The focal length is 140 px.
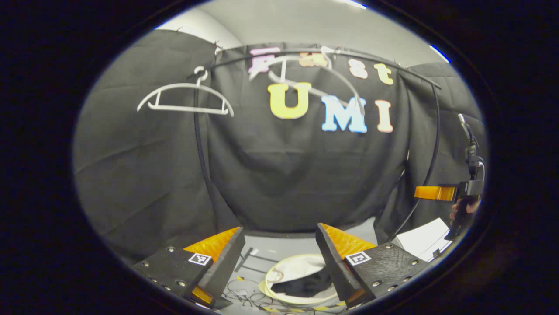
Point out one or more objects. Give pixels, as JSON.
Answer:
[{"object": "dark garment", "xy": [305, 285]}, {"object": "round white laundry hamper", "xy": [279, 267]}, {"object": "black rail", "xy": [390, 64]}]

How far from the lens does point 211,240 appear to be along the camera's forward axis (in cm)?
9.4

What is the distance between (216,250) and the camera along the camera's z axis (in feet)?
0.26

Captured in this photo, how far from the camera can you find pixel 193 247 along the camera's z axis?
74mm
